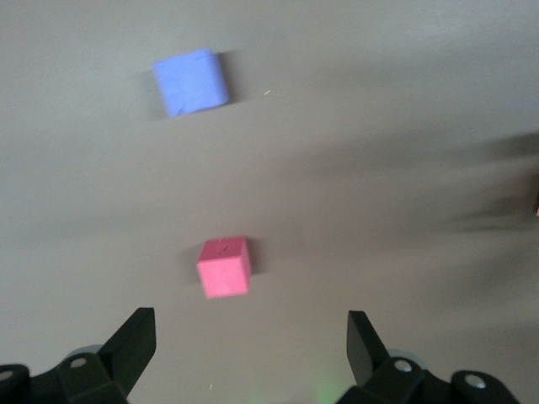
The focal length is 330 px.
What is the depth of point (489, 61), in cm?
39.8
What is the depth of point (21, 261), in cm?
50.6
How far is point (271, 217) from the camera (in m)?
0.478
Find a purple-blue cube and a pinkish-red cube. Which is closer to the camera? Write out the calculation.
Purple-blue cube: at (191, 82), depth ~ 35.1 cm
Pinkish-red cube: at (225, 268), depth ~ 44.2 cm
Compare the depths: 35.1 < 44.2
Answer: purple-blue cube
